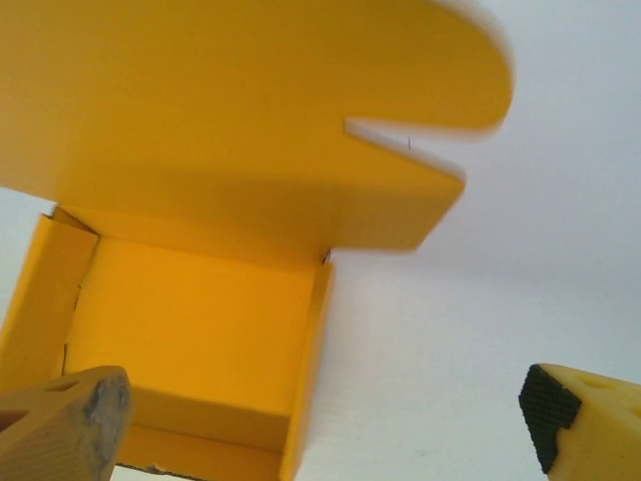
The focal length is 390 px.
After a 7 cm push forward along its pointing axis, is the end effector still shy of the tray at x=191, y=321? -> Yes.
